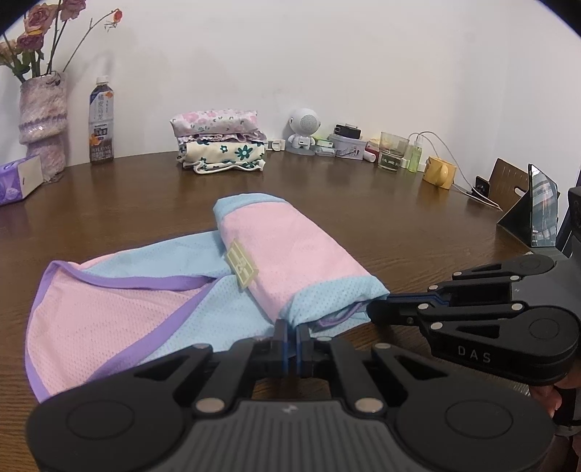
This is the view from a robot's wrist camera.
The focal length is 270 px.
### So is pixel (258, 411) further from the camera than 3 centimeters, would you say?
yes

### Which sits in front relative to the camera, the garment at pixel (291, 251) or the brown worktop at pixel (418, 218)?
the garment

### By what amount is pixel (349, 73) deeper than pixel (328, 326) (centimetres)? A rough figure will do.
around 50 centimeters

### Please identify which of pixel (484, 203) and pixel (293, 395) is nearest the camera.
pixel (293, 395)

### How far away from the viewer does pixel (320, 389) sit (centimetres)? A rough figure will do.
around 15 centimeters

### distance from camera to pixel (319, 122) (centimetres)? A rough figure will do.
around 67 centimeters

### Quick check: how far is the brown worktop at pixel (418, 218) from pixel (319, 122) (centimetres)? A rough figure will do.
around 42 centimeters

